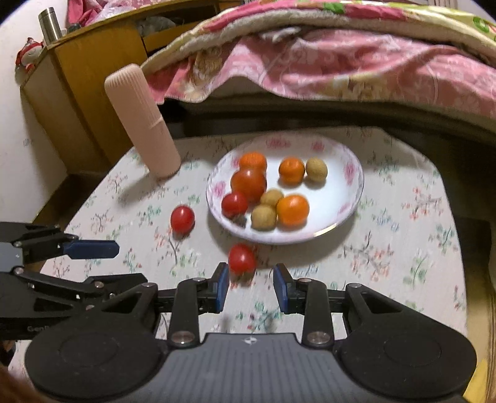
If tape were laid horizontally from the left edge of the picture, which would it reach only using more tape, the orange fruit at (293, 207) or the tall ribbed pink cylinder at (126, 87)? the orange fruit
To close the gap between the tall ribbed pink cylinder at (126, 87) and the small tan fruit at (316, 167) by moving only the tall ribbed pink cylinder at (126, 87), which way should the arm slide it in the image, right or left? right
If the red tomato at (183, 216) tows the small tan fruit at (316, 167) behind it, which way is the pair heading in the image, left or right? left
Would a leftward swipe starting at the orange fruit at (293, 207), as seen by the camera, head toward the red tomato at (183, 216)? yes
